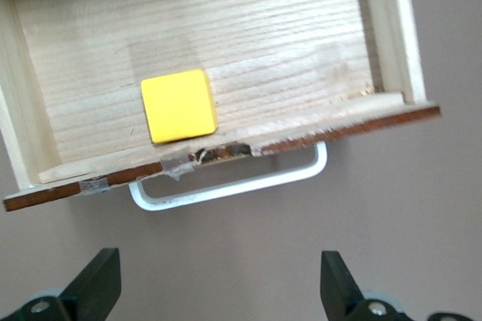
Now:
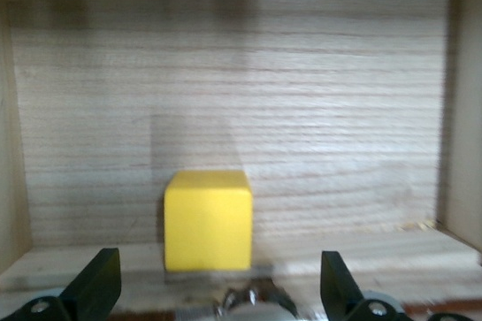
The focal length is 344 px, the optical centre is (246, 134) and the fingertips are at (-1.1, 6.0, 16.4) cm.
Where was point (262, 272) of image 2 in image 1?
[229, 138]
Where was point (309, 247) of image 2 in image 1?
[267, 120]
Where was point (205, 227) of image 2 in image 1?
[174, 105]
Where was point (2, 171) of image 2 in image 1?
[27, 100]
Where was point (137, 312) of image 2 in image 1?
[134, 166]
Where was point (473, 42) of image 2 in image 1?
out of view
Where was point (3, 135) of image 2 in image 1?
[23, 75]
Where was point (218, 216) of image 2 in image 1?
[182, 95]
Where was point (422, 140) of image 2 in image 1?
[346, 21]
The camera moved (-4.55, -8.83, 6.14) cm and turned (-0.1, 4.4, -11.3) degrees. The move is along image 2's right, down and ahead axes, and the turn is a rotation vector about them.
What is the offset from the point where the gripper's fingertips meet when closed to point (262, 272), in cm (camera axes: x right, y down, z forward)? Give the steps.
In image 1: (229, 138)
Lens distortion: small
Corrected for the turn = (229, 138) rotated by (0.1, -4.4, 11.3) degrees = (202, 131)
Disparity in y = 131 − 272 = -141 px
Pixels from centre = 131 − 134 = -3 px
Depth = (focal length × move down − pixels from centre × move ahead) / disparity = (344 × (-8.83) − (-3) × 6.14) / (-141) = (-3037.52 − (-18.42)) / (-141) = -3019.1 / (-141) = 21.4 cm
Right of the camera = (x − centre x) × depth / focal length = (262 − 246) × 21.4 / 344 = 1.0 cm
Down from the camera = (y − centre y) × depth / focal length = (272 − 134) × 21.4 / 344 = 8.6 cm
Offset = (right, down, depth) − fingertips = (1.0, 8.6, 21.4) − (-1.1, 6.0, 16.4) = (2.1, 2.6, 5.0) cm
Would closing now pinch that exact spot? no
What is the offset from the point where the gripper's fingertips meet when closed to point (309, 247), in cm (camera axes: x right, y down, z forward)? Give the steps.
In image 1: (267, 120)
Lens distortion: small
Corrected for the turn = (267, 120) rotated by (0.1, -4.4, 11.3) degrees = (243, 121)
Disparity in y = 121 − 247 = -126 px
Pixels from centre = 121 − 134 = -13 px
Depth = (focal length × move down − pixels from centre × move ahead) / disparity = (344 × (-8.83) − (-13) × 6.14) / (-126) = (-3037.52 − (-79.82)) / (-126) = -2957.7 / (-126) = 23.5 cm
Right of the camera = (x − centre x) × depth / focal length = (309 − 246) × 23.5 / 344 = 4.3 cm
Down from the camera = (y − centre y) × depth / focal length = (247 − 134) × 23.5 / 344 = 7.7 cm
Offset = (right, down, depth) − fingertips = (4.3, 7.7, 23.5) − (-1.1, 6.0, 16.4) = (5.4, 1.7, 7.1) cm
Would closing now pinch that exact spot? no
